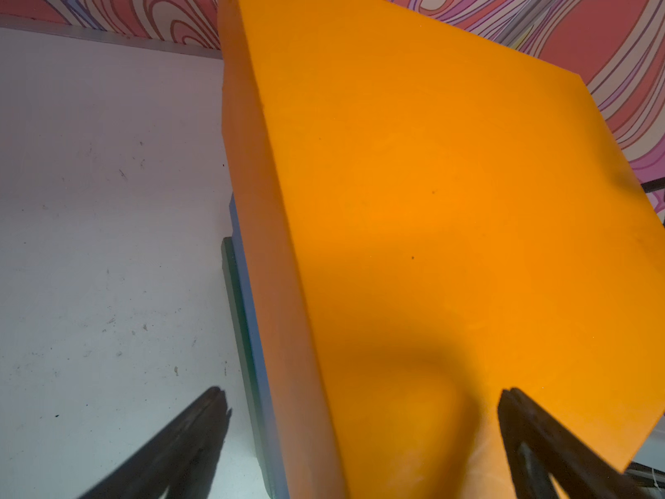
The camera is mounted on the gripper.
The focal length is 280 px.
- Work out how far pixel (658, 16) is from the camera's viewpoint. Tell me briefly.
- Around 0.459 m.
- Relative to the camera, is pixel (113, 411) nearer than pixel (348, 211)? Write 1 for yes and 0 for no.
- 0
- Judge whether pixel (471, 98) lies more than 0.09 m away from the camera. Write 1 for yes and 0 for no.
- 1
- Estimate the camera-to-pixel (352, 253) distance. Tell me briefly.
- About 0.097 m.
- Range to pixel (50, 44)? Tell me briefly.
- It's roughly 0.425 m from the lens.
